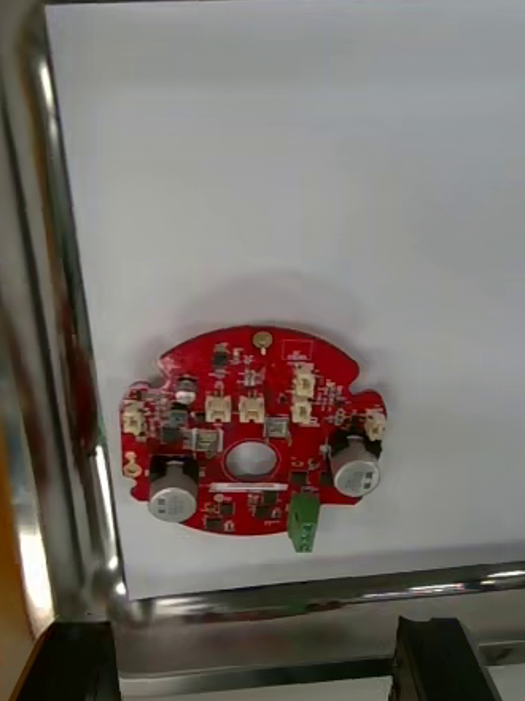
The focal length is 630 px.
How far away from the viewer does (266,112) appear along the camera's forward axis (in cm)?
19.0

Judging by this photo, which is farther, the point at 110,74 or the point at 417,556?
the point at 417,556

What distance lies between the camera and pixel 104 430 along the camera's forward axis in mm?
223

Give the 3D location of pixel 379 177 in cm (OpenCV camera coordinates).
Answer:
(3.7, -5.5, 20.0)

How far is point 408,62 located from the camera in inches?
7.44

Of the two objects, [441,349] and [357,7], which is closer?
[357,7]

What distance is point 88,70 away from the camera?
0.182 metres

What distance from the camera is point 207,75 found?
18.5cm

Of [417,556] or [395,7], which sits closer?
[395,7]

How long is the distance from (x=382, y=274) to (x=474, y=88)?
0.211 feet

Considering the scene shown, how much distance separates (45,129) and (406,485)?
17.8 cm

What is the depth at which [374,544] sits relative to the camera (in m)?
0.251

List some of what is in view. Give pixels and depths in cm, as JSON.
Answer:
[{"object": "board", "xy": [252, 432], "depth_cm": 21.6}]

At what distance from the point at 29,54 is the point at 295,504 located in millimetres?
170

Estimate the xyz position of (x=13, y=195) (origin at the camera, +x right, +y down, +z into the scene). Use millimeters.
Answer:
(-72, -45, 180)

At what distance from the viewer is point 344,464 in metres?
0.209

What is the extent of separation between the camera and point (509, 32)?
0.188m

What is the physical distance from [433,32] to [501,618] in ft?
0.698
